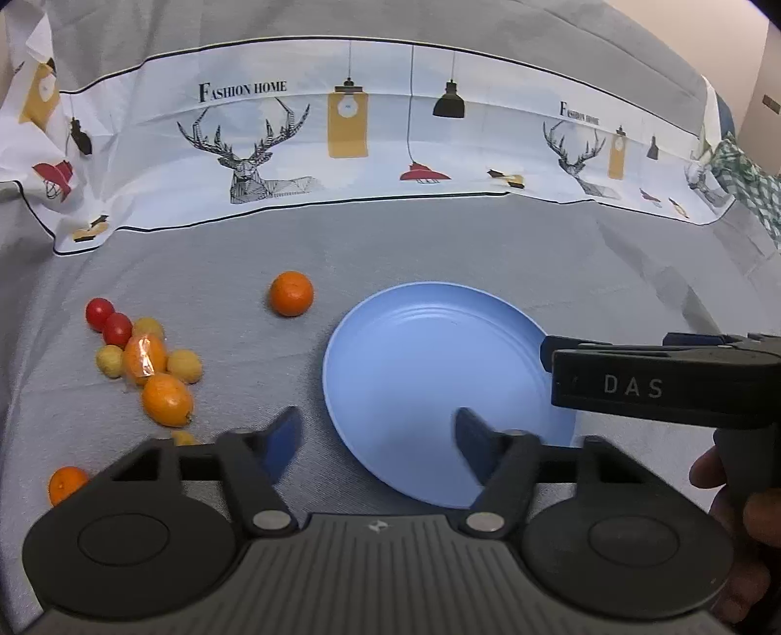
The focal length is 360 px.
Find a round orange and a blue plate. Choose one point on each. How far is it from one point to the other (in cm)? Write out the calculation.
Round orange: at (291, 294), depth ≈ 30.7 cm
Blue plate: at (419, 351), depth ≈ 30.6 cm
Gap in the image plane ≈ 12.0 cm
Depth gap = 30.7 - 30.6 = 0.1 cm
Distance = sqrt(gap in the image plane^2 + depth gap^2) = sqrt(12.0^2 + 0.1^2) = 12.0 cm
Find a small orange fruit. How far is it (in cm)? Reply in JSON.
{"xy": [145, 355], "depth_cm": 23.4}
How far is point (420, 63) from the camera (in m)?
0.460
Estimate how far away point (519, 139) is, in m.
0.582
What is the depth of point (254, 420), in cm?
25.0
